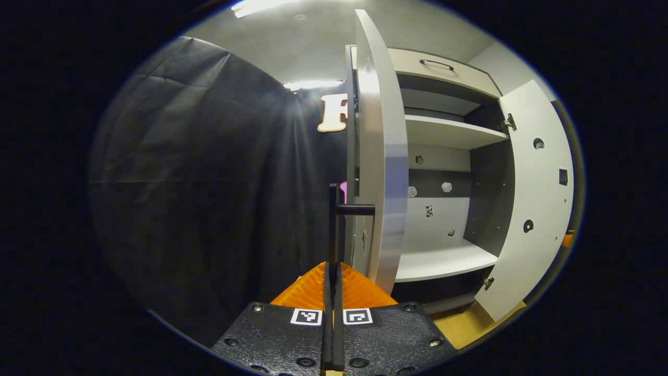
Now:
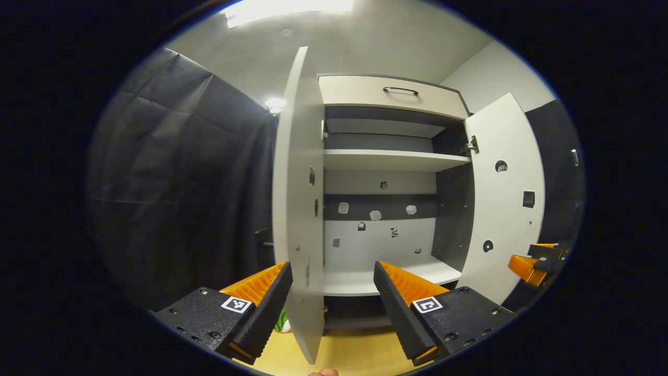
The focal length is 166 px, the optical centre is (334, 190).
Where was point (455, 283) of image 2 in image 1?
[489, 268]
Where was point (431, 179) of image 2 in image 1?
[465, 156]
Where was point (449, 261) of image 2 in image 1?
[484, 245]
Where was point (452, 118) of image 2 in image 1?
[488, 95]
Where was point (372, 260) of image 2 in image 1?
[405, 242]
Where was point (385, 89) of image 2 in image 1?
[422, 61]
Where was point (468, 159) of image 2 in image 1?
[506, 135]
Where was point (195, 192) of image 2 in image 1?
[212, 169]
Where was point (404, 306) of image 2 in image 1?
on the gripper
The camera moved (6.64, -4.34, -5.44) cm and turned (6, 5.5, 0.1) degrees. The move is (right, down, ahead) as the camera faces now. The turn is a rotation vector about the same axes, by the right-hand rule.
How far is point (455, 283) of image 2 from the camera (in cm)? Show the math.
Same point in image 1: (489, 268)
Lens distortion: too large to triangulate
Depth by eye ≈ 37.9 cm
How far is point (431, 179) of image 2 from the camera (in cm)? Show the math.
Same point in image 1: (465, 156)
Lens distortion: too large to triangulate
Depth by eye ≈ 65.5 cm
